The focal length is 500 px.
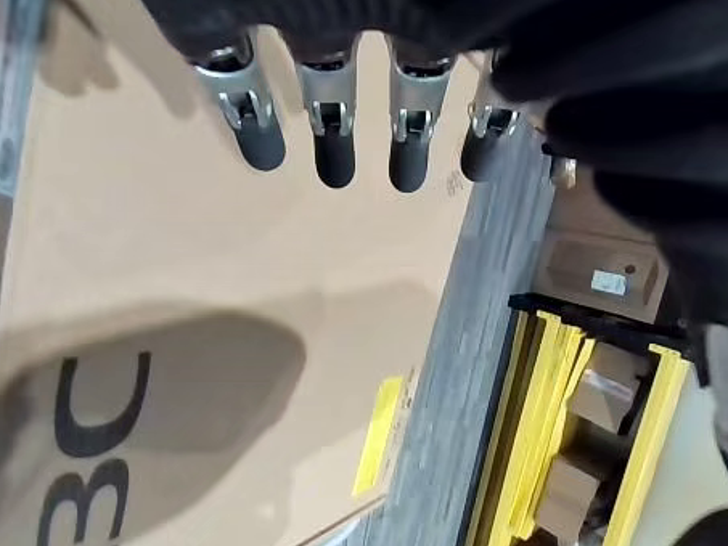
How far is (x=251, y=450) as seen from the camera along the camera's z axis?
1.077 feet

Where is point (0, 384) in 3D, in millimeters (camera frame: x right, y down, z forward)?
(-146, 45, 207)

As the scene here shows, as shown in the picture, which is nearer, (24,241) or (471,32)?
(471,32)

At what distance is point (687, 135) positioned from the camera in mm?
78

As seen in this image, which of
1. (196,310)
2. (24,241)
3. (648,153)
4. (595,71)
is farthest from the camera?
(196,310)

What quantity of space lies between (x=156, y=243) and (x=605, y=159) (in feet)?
0.677

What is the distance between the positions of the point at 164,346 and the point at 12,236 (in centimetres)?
8.3

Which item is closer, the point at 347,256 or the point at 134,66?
the point at 134,66

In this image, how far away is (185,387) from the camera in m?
0.272

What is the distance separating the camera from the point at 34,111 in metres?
0.194

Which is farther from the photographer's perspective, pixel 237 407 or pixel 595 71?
pixel 237 407

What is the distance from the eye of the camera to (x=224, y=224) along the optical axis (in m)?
0.265

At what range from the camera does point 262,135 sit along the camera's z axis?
0.483ft

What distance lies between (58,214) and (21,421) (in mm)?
89

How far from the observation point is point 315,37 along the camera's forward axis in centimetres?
9.2

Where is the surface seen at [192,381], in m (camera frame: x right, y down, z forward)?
(-0.093, 0.059, 0.274)

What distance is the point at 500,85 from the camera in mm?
76

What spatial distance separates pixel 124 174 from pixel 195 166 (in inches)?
1.29

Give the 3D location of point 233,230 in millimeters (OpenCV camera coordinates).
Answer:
(-69, -22, 271)

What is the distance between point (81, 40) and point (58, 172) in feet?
0.164

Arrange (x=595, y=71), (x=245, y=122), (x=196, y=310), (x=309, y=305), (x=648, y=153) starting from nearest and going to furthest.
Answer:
(x=595, y=71) < (x=648, y=153) < (x=245, y=122) < (x=196, y=310) < (x=309, y=305)

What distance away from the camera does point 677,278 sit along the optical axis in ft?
0.326
